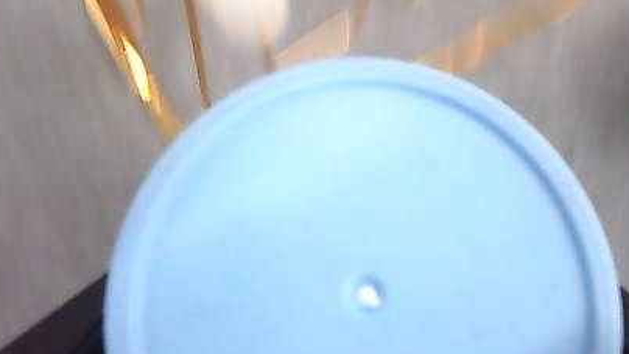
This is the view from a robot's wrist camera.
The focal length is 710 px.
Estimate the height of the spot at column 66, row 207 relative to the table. 0.0 inches
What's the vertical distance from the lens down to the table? 12.4 inches
